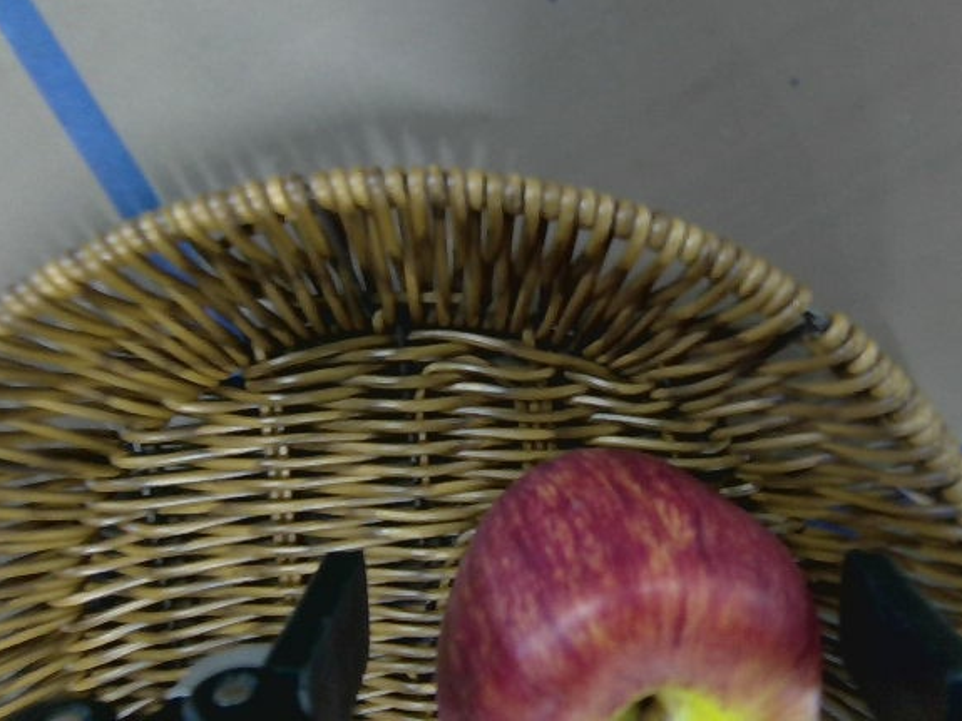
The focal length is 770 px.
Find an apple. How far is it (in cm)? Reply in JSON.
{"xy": [621, 594], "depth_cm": 11.4}
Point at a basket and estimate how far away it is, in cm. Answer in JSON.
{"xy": [286, 370], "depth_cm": 16.5}
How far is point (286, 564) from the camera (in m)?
0.175
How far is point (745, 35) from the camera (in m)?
0.161
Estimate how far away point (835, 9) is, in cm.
16.0
